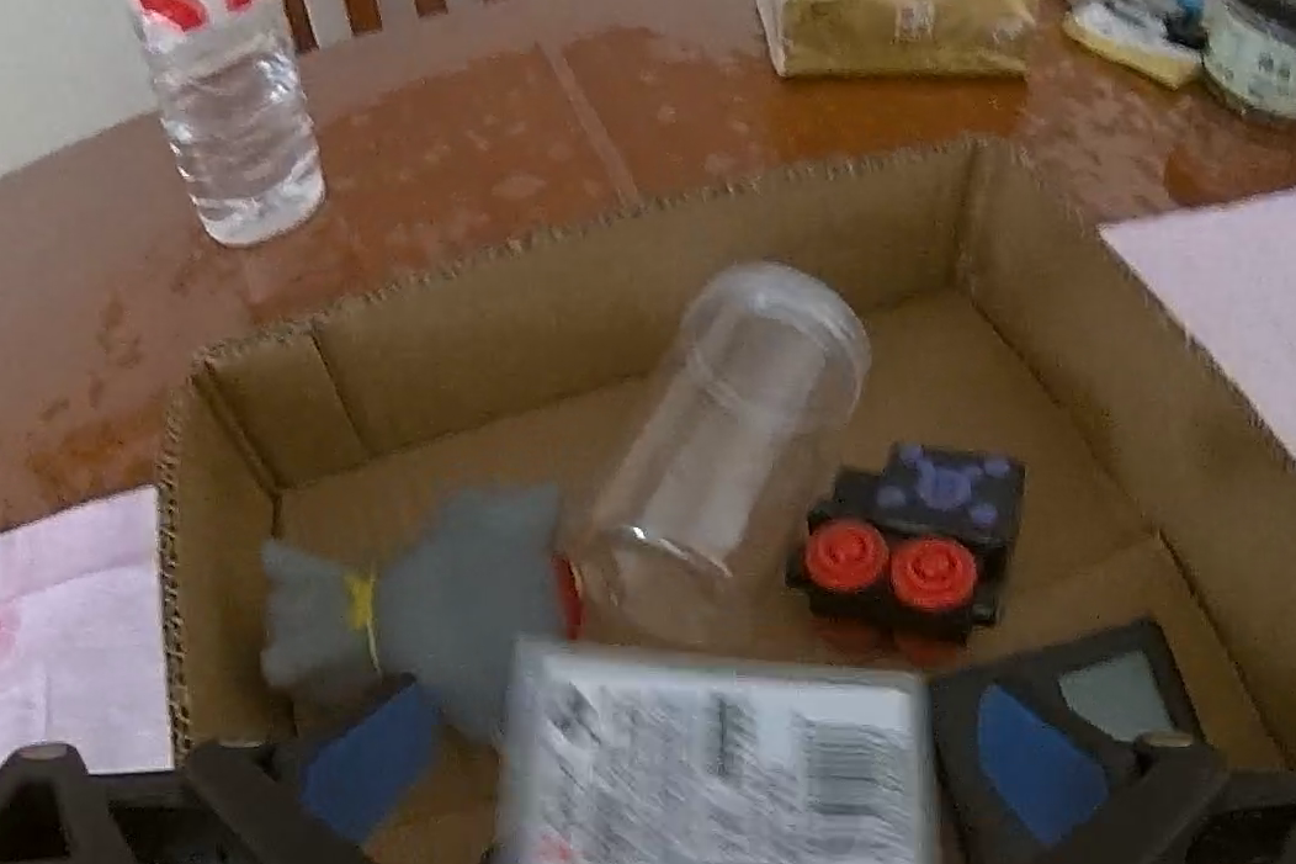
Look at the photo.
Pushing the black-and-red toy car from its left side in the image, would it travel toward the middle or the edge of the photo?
The edge
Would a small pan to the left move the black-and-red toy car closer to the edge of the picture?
Yes
